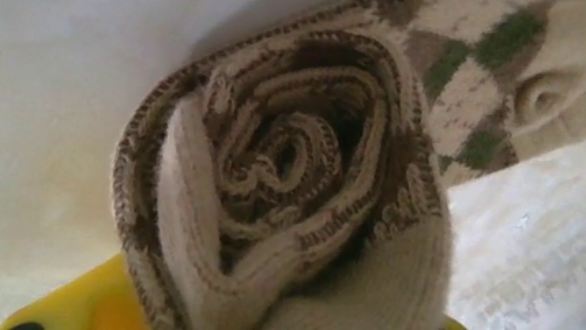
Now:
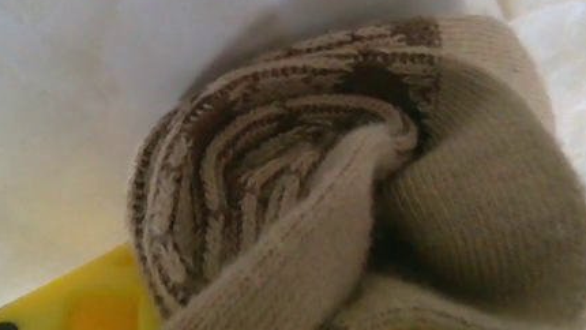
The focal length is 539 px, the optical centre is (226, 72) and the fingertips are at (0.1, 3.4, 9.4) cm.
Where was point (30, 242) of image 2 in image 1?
[91, 196]
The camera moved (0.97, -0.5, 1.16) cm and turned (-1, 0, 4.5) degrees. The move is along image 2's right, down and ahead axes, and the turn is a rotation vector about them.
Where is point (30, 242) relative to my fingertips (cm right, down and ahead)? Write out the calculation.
Same point in image 1: (91, 196)
Lens distortion: small
Without the rotation = (91, 196) rotated by (1, 0, -4.5) degrees = (101, 196)
Shift in x = 101 - 30 = 71 px
Pixels from centre = 101 - 226 = -125 px
Depth = (focal length * move right - pixels from centre * move ahead) / shift = (539 * 0.97 - (-125) * 1.16) / 71 = (522.83 - (-145)) / 71 = 667.83 / 71 = 9.4 cm
Right of the camera = (x - centre x) * depth / focal length = (30 - 226) * 9.4 / 539 = -3.4 cm
Down from the camera = (y - centre y) * depth / focal length = (242 - 72) * 9.4 / 539 = 3.0 cm
From the fingertips = (right, down, depth) - fingertips = (-3.4, 3.0, 9.4) - (0.1, 3.4, 9.4) = (-3.5, -0.4, 0.0) cm
If I closed now, would that point be between the fingertips? maybe
